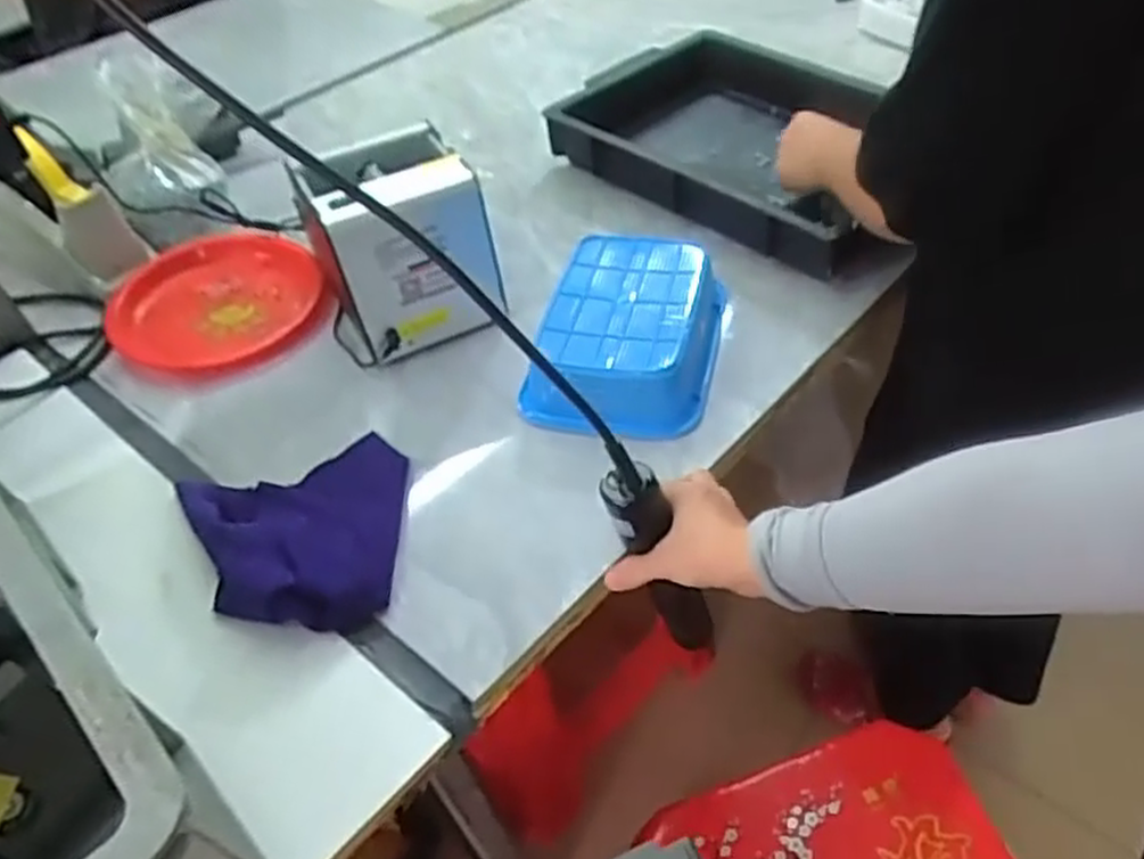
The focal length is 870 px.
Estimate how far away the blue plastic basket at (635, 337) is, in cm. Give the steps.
Edges: (533, 337), (721, 337)
Actual size ≈ 15.4 cm
Apparent size = 721 - 533 = 188 px
Depth = focal length · actual size / apparent size = 870 · 15.4 / 188 = 71.3 cm
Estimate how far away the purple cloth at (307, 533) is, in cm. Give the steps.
Edges: (175, 490), (407, 490)
Actual size ≈ 15.9 cm
Apparent size = 407 - 175 = 232 px
Depth = focal length · actual size / apparent size = 870 · 15.9 / 232 = 59.6 cm
